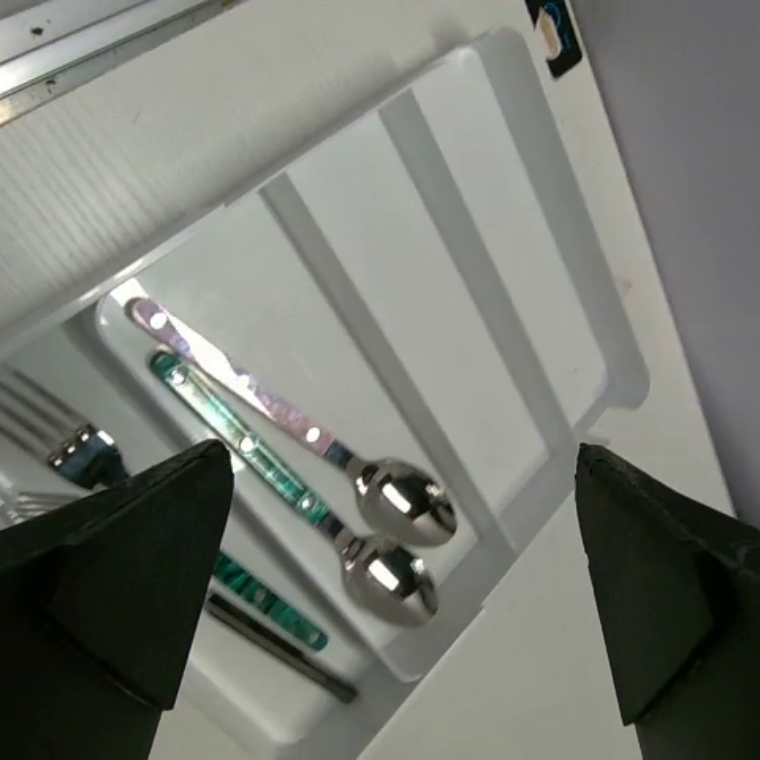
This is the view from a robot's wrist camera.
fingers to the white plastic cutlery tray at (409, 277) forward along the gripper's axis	18.5 centimetres
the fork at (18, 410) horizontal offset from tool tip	Left 15.6 centimetres
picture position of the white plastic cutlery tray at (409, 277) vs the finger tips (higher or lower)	Higher
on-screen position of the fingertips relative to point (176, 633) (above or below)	Above
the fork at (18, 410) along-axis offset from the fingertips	6.4 centimetres
